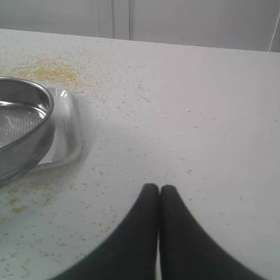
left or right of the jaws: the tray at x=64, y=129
left
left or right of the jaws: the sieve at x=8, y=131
left
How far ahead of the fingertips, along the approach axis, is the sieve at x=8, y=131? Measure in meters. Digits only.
0.264
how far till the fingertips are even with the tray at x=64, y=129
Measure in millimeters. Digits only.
285
